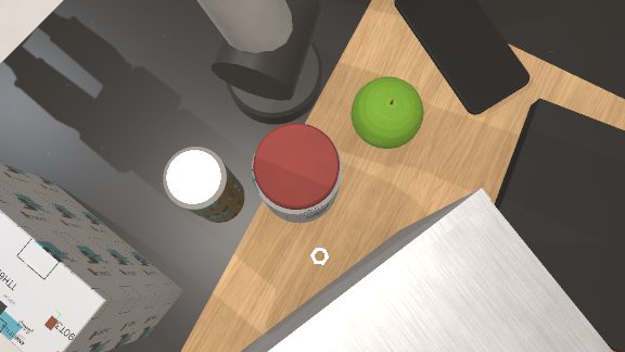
Of the jar at <297, 172> and the point at <559, 328>, the camera is farther from the jar at <297, 172>.
The depth of the phone at <461, 40> exceeds that of the box at <16, 251> by 249 millimeters.
A straight line from the point at <281, 66> to the point at <559, 328> would be 297 millimeters long.
